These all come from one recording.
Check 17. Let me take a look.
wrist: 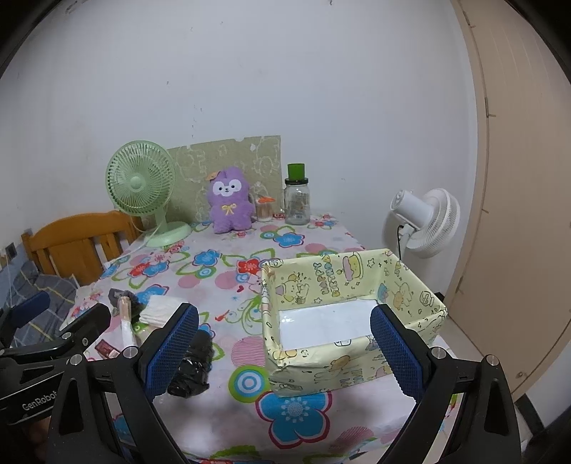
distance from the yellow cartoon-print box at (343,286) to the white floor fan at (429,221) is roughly 0.584 m
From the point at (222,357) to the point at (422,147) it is 1.025 m.
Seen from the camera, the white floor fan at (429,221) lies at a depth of 0.675 m.
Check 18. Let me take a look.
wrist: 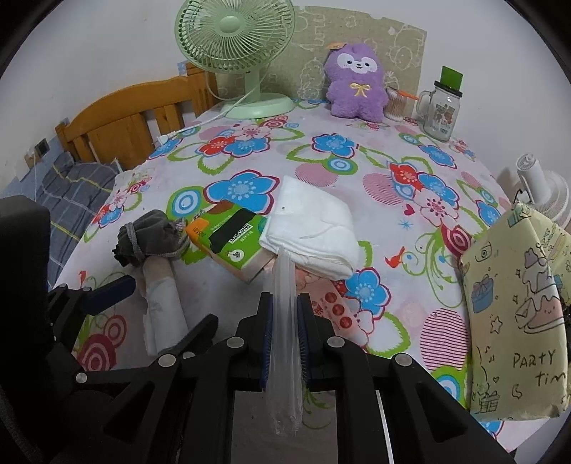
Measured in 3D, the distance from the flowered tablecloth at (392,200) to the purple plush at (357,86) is 0.302 m.
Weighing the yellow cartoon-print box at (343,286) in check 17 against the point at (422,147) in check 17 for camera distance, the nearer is the yellow cartoon-print box at (343,286) in check 17.
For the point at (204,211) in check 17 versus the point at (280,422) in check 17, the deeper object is the point at (204,211) in check 17.
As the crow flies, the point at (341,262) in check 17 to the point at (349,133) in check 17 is 0.610 m.
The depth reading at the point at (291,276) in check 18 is 0.129 m.
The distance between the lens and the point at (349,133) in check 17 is 0.709 m.
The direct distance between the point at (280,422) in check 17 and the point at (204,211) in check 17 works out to 0.720 m.
